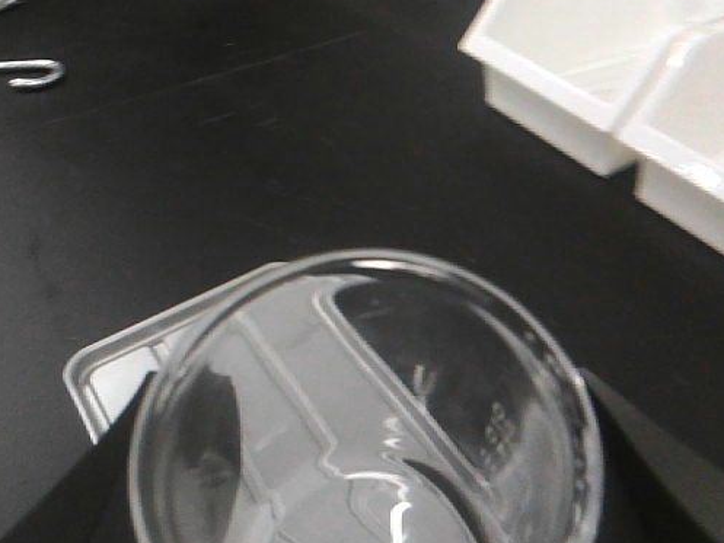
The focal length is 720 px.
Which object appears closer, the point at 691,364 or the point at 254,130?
the point at 691,364

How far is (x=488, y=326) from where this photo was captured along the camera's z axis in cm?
11.2

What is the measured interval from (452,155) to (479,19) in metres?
0.104

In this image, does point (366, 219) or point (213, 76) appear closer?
point (366, 219)

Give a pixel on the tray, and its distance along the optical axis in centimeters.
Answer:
(98, 379), 40.3 centimeters

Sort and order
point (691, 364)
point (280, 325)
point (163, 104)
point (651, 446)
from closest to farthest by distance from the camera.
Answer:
point (651, 446) → point (280, 325) → point (691, 364) → point (163, 104)

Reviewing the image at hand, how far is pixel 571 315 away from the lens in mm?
430

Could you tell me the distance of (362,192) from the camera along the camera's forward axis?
51.8 centimetres

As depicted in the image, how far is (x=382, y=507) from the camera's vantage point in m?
0.120

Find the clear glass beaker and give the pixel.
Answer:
(367, 447)

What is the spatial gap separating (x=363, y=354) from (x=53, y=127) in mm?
547

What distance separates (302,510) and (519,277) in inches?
13.88

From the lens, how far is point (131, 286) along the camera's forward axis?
0.451 meters

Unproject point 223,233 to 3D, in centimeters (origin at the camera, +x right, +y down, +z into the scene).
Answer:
(-9.3, -2.6, 48.6)

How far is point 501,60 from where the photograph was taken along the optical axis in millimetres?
527

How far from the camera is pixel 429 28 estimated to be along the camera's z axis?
2.319ft

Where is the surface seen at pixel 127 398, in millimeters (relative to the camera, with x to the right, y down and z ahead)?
(-122, 66, 384)

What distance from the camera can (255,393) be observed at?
0.384ft

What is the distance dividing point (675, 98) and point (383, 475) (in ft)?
1.322
